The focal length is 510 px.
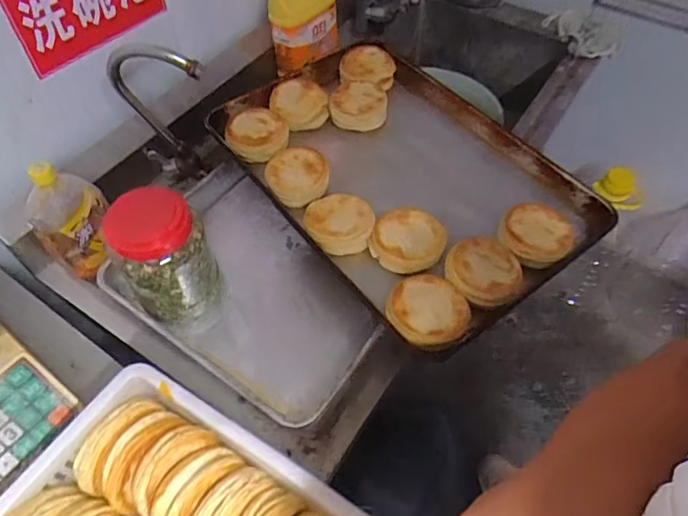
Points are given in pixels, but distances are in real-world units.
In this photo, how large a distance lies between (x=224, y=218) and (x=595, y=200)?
627 millimetres

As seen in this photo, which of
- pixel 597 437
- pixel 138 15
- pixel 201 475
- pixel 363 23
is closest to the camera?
pixel 597 437

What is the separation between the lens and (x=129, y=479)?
20.73 inches

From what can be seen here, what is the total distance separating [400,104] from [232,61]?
0.376 metres

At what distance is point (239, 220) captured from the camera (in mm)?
886

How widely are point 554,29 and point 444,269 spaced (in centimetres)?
101.7

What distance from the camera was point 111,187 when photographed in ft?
2.960

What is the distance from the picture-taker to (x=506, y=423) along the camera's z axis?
147.1 centimetres

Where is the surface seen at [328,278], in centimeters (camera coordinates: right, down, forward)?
(-2.6, 3.3, 83.6)

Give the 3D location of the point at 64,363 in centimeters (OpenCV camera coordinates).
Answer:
(-39.1, 14.8, 71.6)

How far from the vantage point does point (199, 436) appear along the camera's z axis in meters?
0.557

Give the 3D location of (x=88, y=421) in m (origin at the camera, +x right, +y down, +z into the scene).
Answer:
(-0.272, 0.174, 0.544)

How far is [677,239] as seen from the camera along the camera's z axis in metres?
1.739

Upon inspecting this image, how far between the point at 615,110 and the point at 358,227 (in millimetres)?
1162

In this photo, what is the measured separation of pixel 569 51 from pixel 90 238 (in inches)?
47.30

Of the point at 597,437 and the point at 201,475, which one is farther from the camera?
the point at 201,475

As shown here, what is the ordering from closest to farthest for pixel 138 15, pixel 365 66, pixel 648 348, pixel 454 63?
1. pixel 138 15
2. pixel 365 66
3. pixel 454 63
4. pixel 648 348

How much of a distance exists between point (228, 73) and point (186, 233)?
56.7cm

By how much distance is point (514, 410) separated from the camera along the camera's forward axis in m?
1.516

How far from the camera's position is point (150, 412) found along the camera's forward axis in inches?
22.41

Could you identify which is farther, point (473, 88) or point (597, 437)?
point (473, 88)

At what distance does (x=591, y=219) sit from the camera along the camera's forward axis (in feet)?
2.758

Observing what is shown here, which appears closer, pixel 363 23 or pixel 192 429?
pixel 192 429
